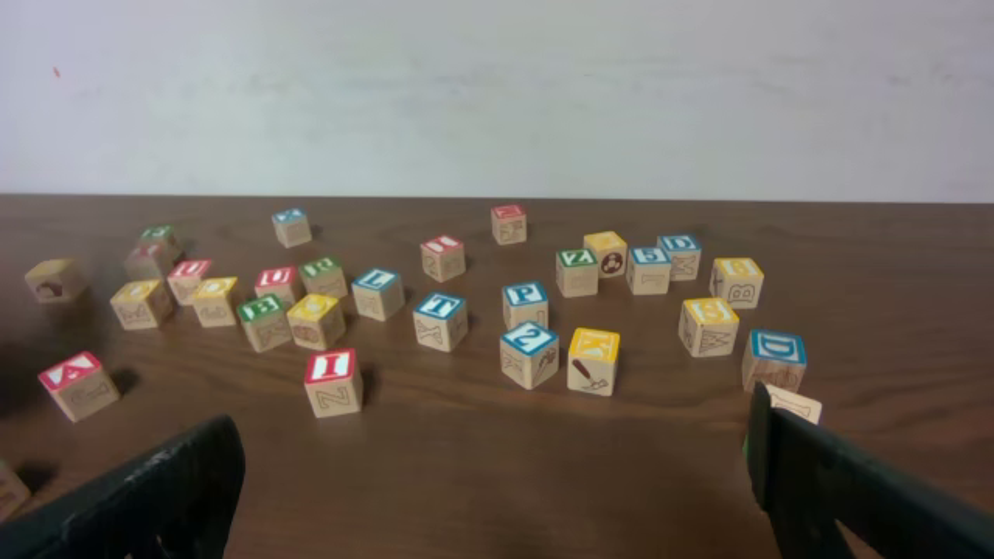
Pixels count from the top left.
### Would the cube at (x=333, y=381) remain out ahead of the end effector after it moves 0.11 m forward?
yes

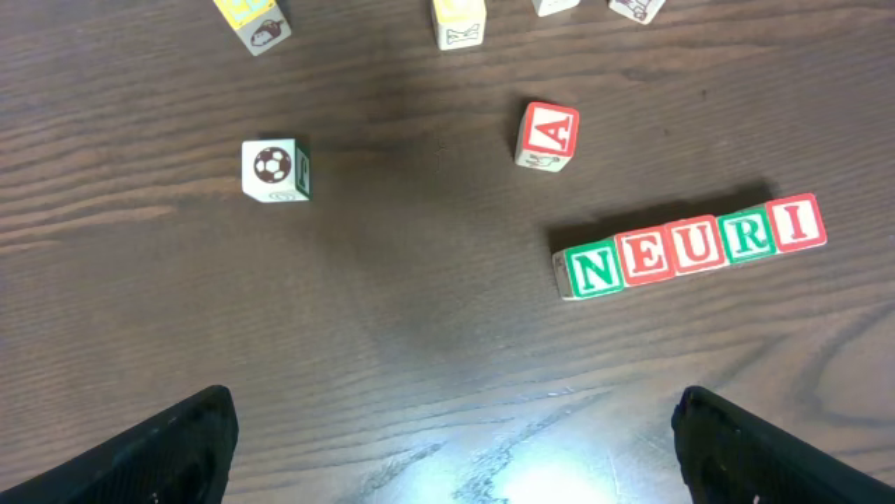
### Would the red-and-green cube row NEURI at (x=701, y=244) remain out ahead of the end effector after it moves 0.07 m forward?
yes

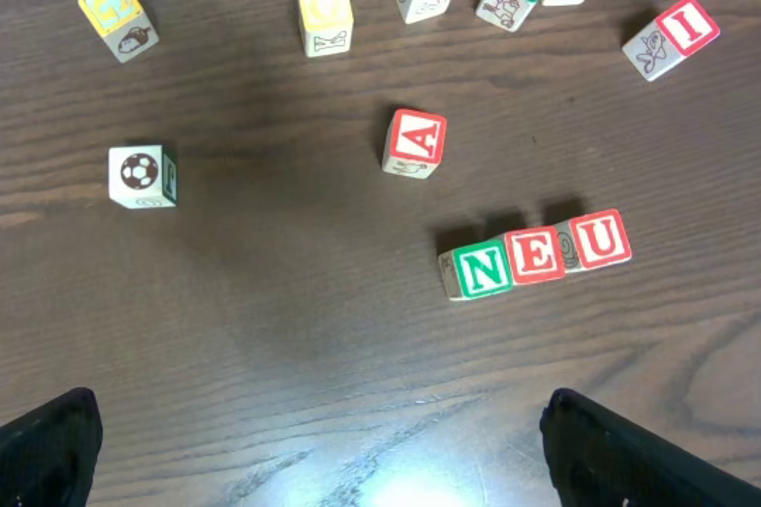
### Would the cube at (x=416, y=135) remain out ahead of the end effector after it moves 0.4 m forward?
no

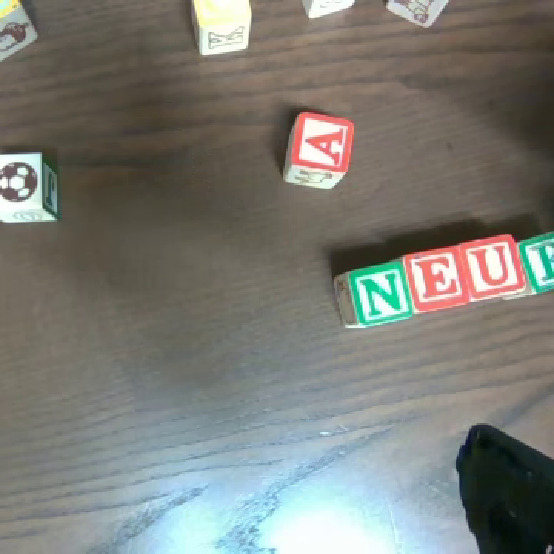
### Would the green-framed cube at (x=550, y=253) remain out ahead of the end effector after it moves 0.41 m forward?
no

